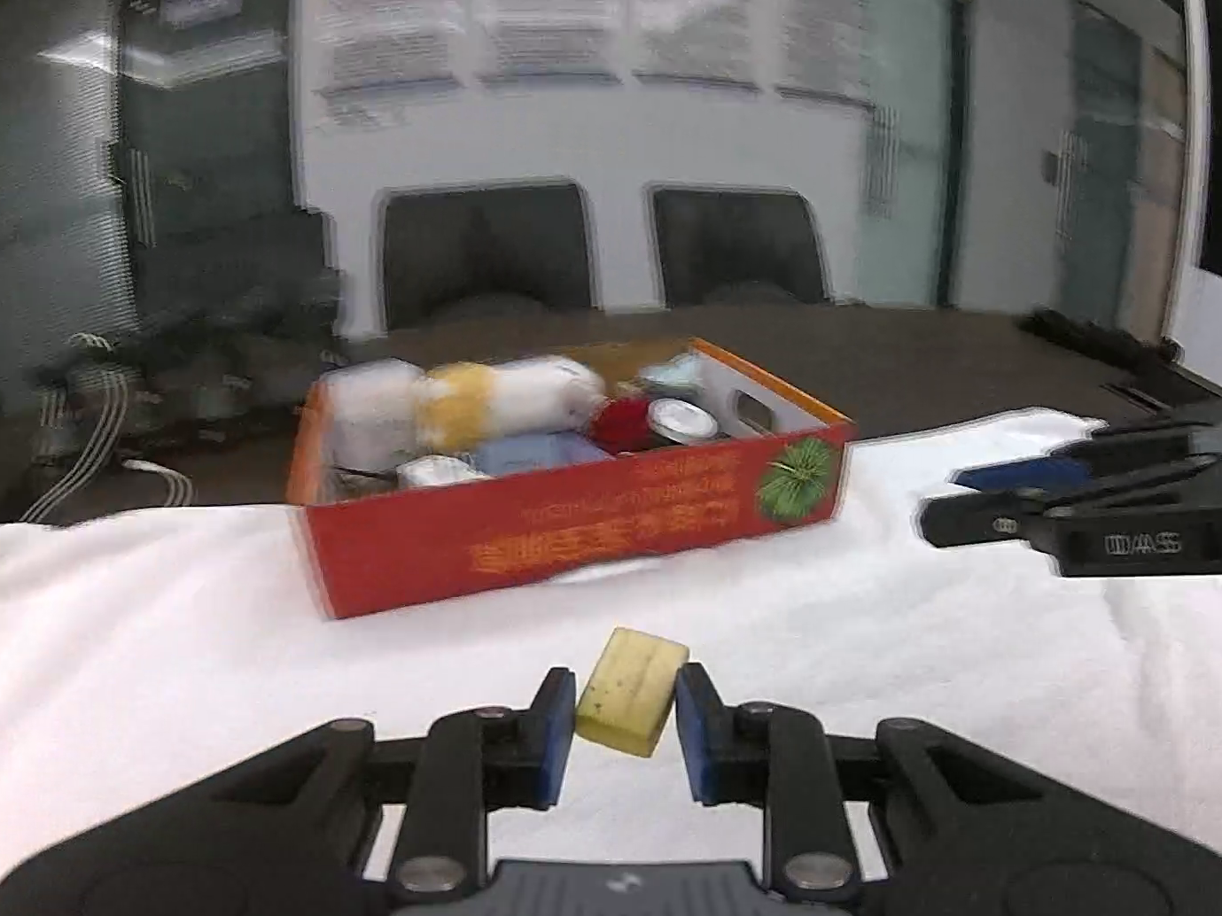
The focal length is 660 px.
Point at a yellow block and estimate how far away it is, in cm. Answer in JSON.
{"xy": [633, 691], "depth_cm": 13.8}
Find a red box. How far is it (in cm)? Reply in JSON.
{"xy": [562, 516], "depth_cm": 34.3}
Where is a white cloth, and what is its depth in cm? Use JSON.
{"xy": [190, 632], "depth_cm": 31.0}
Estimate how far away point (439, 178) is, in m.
2.440
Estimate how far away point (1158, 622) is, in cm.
31.3
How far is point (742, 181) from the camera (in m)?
2.732
